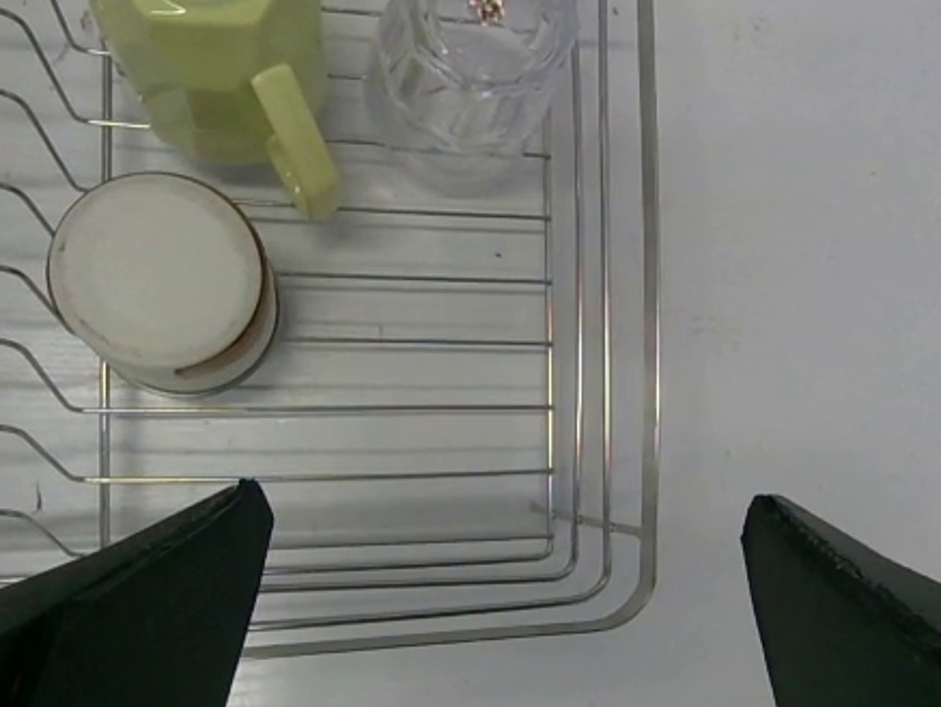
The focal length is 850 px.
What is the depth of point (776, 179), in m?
0.454
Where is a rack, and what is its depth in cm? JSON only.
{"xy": [416, 516], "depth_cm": 40.5}
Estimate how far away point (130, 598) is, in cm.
10.2
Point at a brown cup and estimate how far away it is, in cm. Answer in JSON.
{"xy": [160, 276], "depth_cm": 27.3}
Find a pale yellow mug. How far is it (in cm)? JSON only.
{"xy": [207, 5], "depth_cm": 25.5}
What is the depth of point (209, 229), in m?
0.277
